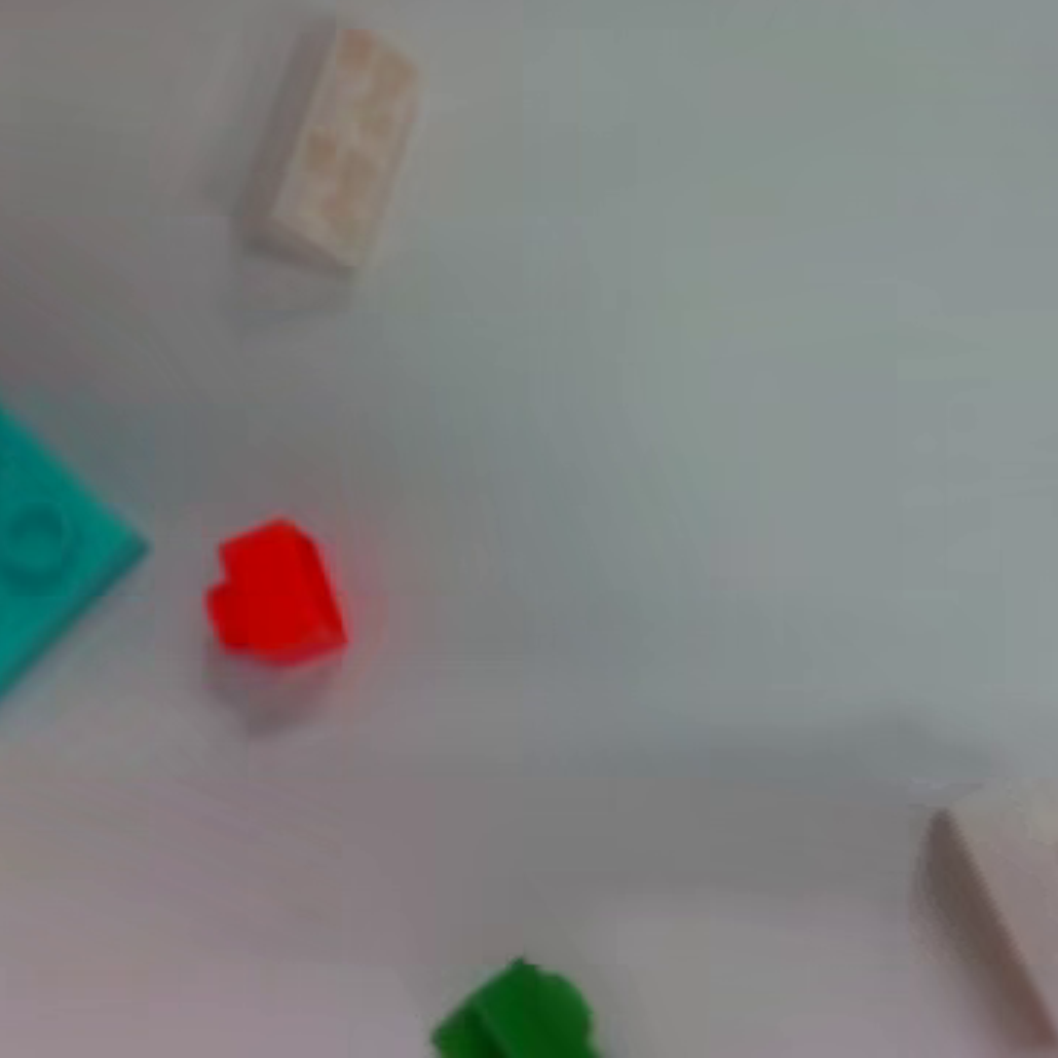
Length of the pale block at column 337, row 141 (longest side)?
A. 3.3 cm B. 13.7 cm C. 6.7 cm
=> A. 3.3 cm
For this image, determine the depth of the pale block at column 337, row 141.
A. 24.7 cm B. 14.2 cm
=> A. 24.7 cm
